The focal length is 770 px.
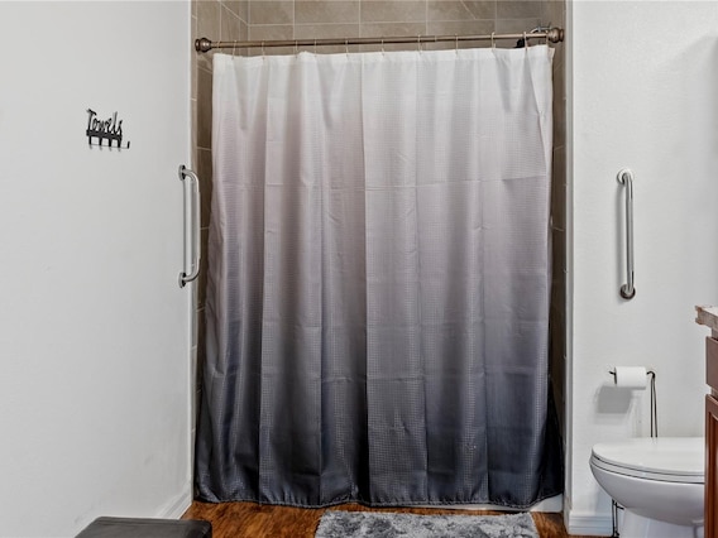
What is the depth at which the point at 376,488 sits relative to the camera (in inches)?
116

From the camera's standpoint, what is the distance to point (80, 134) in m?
2.12

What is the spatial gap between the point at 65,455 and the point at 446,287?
56.8 inches

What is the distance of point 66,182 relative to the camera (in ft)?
6.75

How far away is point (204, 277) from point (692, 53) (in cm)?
197

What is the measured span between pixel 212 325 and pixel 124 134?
2.94 ft

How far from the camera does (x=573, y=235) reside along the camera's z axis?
2.69 m

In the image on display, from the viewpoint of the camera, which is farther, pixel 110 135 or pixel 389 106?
pixel 389 106

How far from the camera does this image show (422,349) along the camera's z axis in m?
2.91

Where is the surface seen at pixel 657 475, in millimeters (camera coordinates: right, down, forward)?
(870, 601, 2233)

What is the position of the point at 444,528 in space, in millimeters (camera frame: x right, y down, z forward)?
(305, 928, 2756)

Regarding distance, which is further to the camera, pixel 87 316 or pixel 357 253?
pixel 357 253

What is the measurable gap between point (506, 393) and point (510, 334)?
9.0 inches

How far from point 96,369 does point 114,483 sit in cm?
39

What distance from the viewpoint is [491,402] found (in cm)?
291

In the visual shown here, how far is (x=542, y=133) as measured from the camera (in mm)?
2771

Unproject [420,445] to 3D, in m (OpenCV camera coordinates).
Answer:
(0.23, 0.67, 2.93)

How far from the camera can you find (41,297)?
1956 millimetres

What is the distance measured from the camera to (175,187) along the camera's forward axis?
2.78 meters

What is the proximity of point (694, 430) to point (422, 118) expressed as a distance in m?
1.48

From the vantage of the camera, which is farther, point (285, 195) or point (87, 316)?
point (285, 195)
